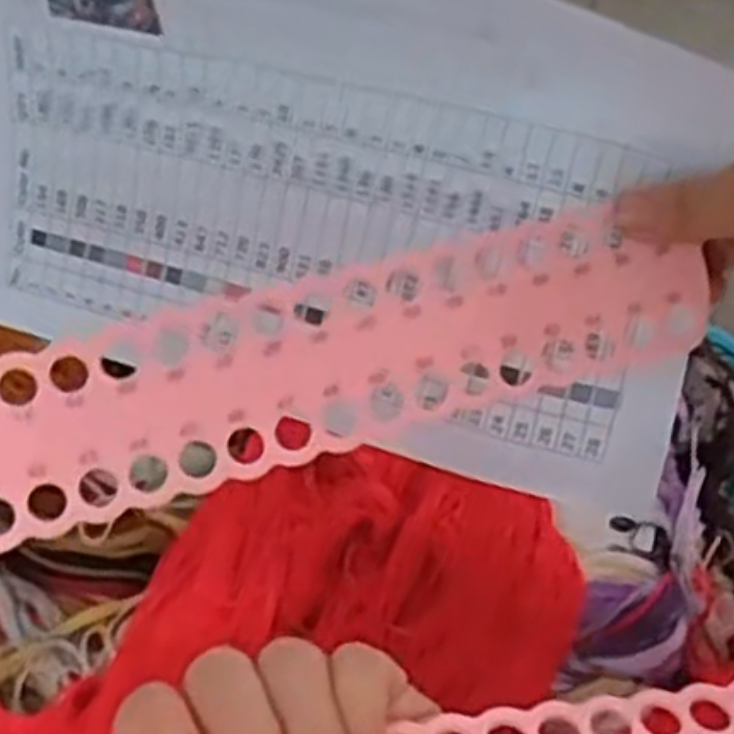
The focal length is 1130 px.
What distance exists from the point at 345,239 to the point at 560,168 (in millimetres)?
89

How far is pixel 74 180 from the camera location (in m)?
0.466

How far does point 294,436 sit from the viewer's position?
15.02 inches

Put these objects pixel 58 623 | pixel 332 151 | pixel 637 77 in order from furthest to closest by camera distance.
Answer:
pixel 58 623 → pixel 332 151 → pixel 637 77

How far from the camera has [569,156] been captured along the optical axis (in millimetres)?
396

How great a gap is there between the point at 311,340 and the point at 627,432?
12.4 centimetres

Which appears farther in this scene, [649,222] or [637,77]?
[649,222]

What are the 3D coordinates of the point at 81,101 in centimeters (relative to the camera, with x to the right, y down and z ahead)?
(-11.3, -10.6, 44.8)

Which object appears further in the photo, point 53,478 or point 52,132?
point 52,132

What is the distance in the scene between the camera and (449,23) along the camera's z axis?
0.369 meters

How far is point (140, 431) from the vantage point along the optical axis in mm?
372

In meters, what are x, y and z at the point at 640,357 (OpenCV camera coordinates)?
(0.099, -0.003, 0.404)

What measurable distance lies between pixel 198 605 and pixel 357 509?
8.0 cm

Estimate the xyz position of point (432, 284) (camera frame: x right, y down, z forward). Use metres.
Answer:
(0.023, -0.029, 0.387)

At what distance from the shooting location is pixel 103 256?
47.4 cm

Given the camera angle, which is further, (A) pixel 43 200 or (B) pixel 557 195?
(A) pixel 43 200

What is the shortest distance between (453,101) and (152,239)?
140 mm

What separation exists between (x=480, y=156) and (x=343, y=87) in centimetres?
5.8

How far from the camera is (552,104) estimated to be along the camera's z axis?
0.391 metres

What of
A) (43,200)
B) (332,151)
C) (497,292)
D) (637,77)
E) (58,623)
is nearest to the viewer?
(637,77)

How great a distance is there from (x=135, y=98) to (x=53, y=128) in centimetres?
4.2

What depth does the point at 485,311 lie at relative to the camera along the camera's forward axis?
1.278ft

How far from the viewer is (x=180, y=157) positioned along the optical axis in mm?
447
